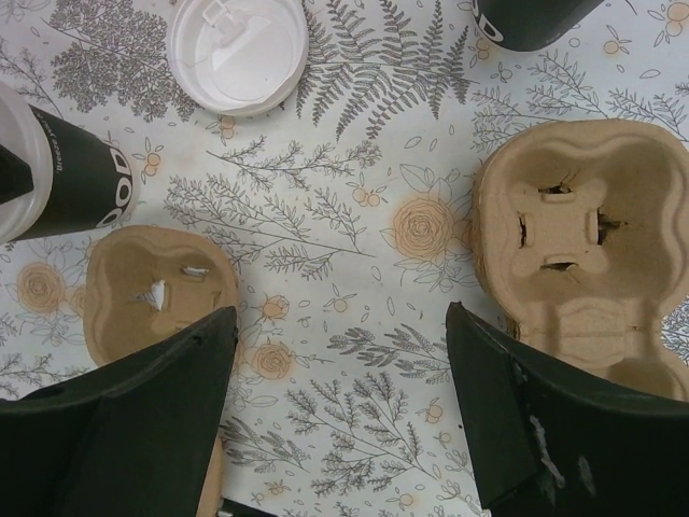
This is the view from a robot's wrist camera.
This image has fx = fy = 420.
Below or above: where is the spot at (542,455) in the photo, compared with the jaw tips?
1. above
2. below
2. below
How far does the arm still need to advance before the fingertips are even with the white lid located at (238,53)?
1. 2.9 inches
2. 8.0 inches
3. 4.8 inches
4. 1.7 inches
2. 8.0 inches
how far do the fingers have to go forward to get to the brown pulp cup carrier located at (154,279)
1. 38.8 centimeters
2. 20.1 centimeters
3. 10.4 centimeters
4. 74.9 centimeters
3. 10.4 centimeters
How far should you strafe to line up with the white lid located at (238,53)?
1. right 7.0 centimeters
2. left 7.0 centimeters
2. left 7.0 centimeters
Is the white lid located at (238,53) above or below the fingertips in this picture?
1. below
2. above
2. above
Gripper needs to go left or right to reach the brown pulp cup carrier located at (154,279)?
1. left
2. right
1. left
